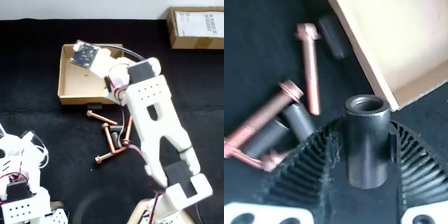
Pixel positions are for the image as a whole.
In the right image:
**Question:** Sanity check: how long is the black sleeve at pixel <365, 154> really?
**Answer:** 4.2 cm.

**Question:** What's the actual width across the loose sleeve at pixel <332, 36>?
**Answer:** 1.6 cm.

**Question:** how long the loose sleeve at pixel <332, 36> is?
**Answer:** 3.8 cm.

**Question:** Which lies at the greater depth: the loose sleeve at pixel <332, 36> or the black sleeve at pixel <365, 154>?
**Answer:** The loose sleeve.

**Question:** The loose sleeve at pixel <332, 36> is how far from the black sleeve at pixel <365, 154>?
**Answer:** 13.6 cm.

